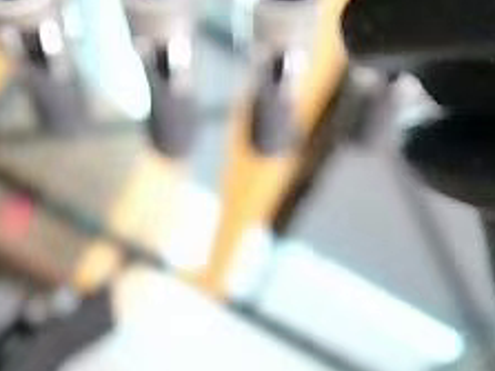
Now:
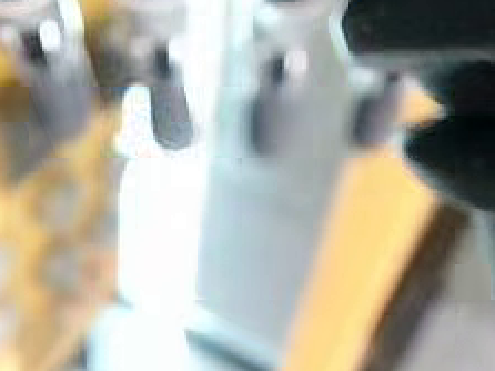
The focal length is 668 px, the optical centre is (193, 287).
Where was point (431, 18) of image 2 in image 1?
on the gripper
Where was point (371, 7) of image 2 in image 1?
on the gripper
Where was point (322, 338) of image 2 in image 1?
out of view
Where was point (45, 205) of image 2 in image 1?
out of view
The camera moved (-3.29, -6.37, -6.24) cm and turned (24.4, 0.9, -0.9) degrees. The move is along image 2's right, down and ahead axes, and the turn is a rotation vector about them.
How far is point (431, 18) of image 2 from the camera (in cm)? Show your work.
Same point in image 1: it moves with the camera, so can't triangulate
Estimated depth ≈ 6.1 cm
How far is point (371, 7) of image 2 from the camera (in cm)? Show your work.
Same point in image 1: it moves with the camera, so can't triangulate
Estimated depth ≈ 6.8 cm
